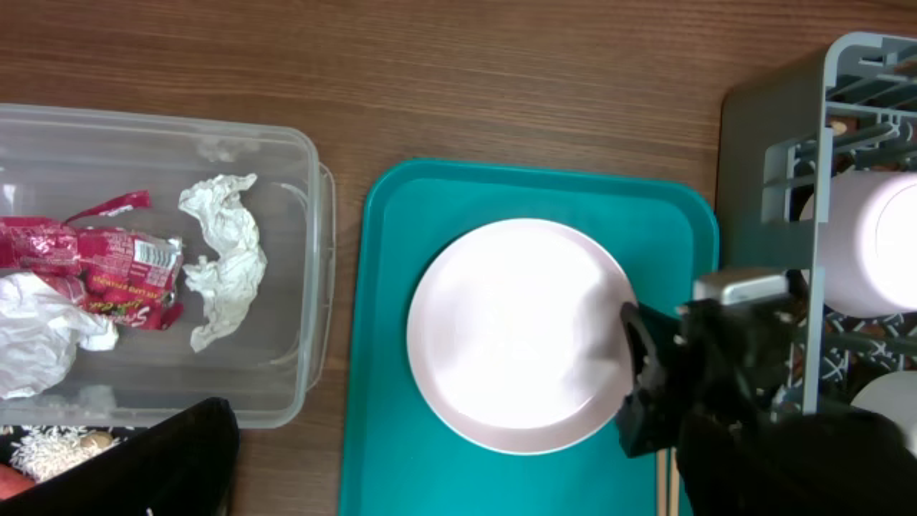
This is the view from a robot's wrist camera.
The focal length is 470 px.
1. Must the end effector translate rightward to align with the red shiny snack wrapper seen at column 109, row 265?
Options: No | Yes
No
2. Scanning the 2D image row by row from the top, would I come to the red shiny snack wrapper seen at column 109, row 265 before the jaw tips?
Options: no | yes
yes
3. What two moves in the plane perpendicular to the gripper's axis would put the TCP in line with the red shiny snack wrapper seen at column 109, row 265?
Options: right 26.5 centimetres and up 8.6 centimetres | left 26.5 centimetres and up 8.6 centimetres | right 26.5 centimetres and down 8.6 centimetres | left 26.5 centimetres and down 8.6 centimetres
left 26.5 centimetres and down 8.6 centimetres
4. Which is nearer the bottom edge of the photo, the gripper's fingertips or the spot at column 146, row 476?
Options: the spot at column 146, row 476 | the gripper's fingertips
the spot at column 146, row 476
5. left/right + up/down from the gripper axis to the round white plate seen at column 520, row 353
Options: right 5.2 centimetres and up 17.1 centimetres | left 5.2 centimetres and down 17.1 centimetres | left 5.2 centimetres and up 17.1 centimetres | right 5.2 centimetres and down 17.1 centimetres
right 5.2 centimetres and down 17.1 centimetres
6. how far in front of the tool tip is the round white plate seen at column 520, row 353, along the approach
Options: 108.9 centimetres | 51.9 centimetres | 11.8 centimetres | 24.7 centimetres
24.7 centimetres
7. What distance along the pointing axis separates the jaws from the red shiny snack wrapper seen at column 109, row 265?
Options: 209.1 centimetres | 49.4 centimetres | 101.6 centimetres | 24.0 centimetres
24.0 centimetres
